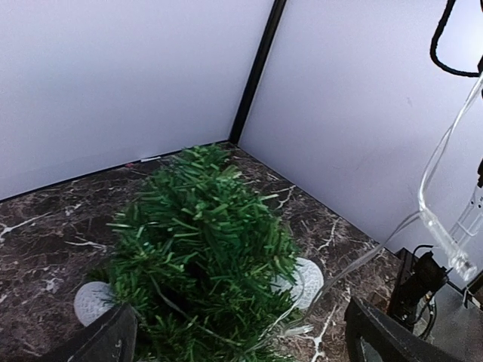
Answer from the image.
Are my finger tips less than 26 cm off from the white ball near (x=93, y=299)? (yes/no)
yes
Left or right: which way must the jaws travel to line up with the foliage near (x=201, y=246)? Tell me briefly.
Left, as far as I can tell.
Along the gripper's pointing direction, how far is the fingertip plane from the foliage near (x=201, y=246)? Tell me briefly.
Approx. 7.0 cm.
